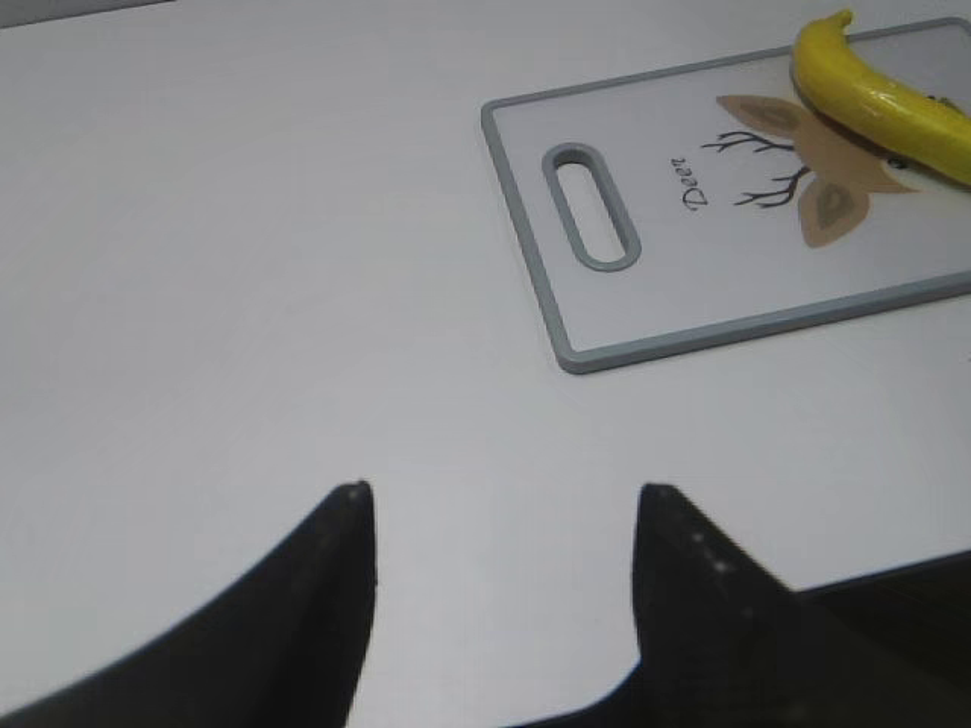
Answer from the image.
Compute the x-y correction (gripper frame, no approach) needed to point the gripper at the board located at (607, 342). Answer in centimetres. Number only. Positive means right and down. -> 5.9, 6.7
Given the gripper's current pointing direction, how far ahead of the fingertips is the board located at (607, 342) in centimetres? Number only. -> 27.4
